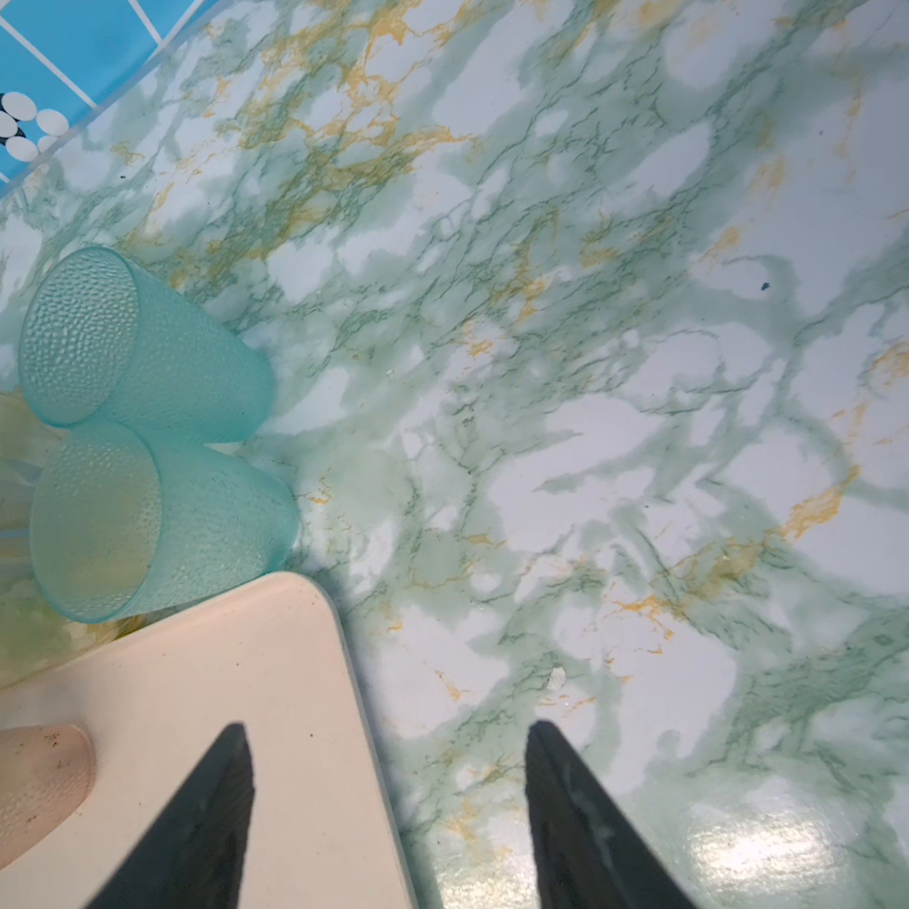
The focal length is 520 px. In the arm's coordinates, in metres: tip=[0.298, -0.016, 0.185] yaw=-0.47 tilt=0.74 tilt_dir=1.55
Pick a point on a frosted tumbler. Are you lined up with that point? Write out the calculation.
Frosted tumbler: pixel (127, 354)
Where the gripper would land, going straight down: (515, 627)
Error right in the image: about -0.142 m
Error up in the image: about 0.111 m
Image right, in the arm's axes = (cos(yaw), sin(yaw)) = (cos(-0.47), sin(-0.47)) = (0.892, -0.453)
Image up, in the arm's axes = (-sin(yaw), cos(yaw)) = (0.453, 0.892)
Move = error right * image right + error up * image up = -0.142 * (0.892, -0.453) + 0.111 * (0.453, 0.892) = (-0.076, 0.163) m
Target = tip + move = (0.298, -0.016) + (-0.076, 0.163) = (0.222, 0.147) m
Length of the move = sqrt((-0.076)^2 + 0.163^2) = 0.180 m
Lined up (within 0.02 m)? 0.180 >= 0.02, so no
